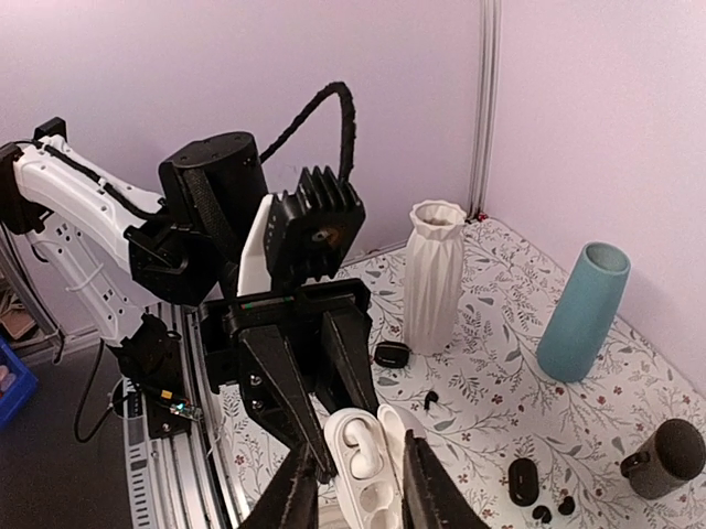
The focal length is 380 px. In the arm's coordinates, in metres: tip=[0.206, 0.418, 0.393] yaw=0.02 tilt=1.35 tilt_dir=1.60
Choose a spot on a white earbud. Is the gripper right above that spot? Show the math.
White earbud: at (366, 463)
Where the gripper would land: (369, 512)
Error right in the image ≈ -0.001 m
Error up in the image ≈ 0.017 m
Image right, in the arm's axes = (cos(yaw), sin(yaw)) = (cos(0.02), sin(0.02)) = (1.000, 0.020)
Image up, in the arm's axes = (-sin(yaw), cos(yaw)) = (-0.020, 1.000)
Move = error right · image right + error up · image up = -0.001 · (1.000, 0.020) + 0.017 · (-0.020, 1.000) = (-0.001, 0.017) m
New position = tip + move = (0.206, 0.418) + (-0.001, 0.017) = (0.205, 0.435) m
Length of the move = √((-0.001)² + 0.017²) = 0.017 m
Lined up (within 0.02 m)? 0.017 < 0.02, so yes
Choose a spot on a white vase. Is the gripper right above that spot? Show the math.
White vase: at (435, 247)
Where the gripper would land: (369, 512)
Error right in the image ≈ 0.088 m
Error up in the image ≈ 0.327 m
Image right, in the arm's axes = (cos(yaw), sin(yaw)) = (cos(0.02), sin(0.02)) = (1.000, 0.020)
Image up, in the arm's axes = (-sin(yaw), cos(yaw)) = (-0.020, 1.000)
Move = error right · image right + error up · image up = 0.088 · (1.000, 0.020) + 0.327 · (-0.020, 1.000) = (0.081, 0.329) m
New position = tip + move = (0.206, 0.418) + (0.081, 0.329) = (0.287, 0.747) m
Length of the move = √(0.081² + 0.329²) = 0.339 m
Lined up (within 0.02 m)? 0.339 ≥ 0.02, so no
